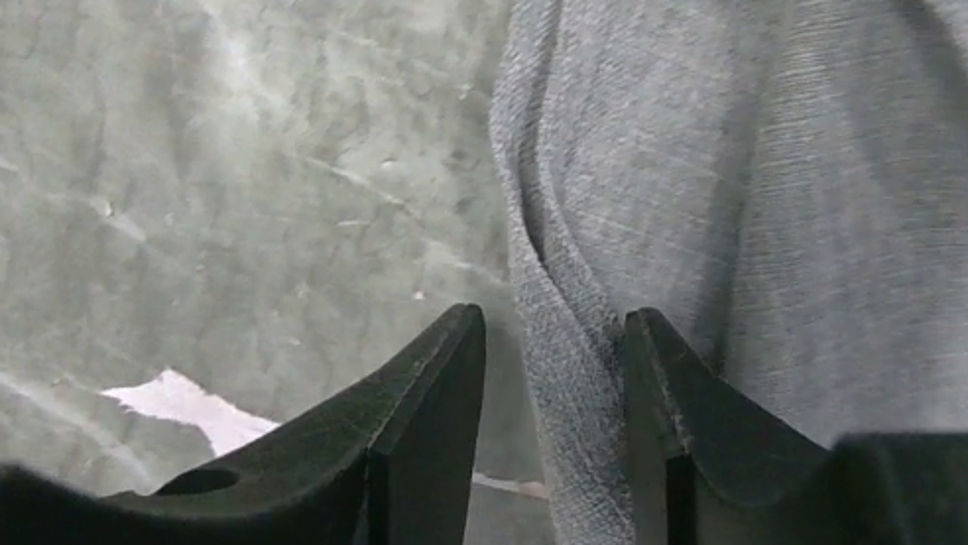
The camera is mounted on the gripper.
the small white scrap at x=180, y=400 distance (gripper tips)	7.1 centimeters
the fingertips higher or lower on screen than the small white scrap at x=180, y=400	higher
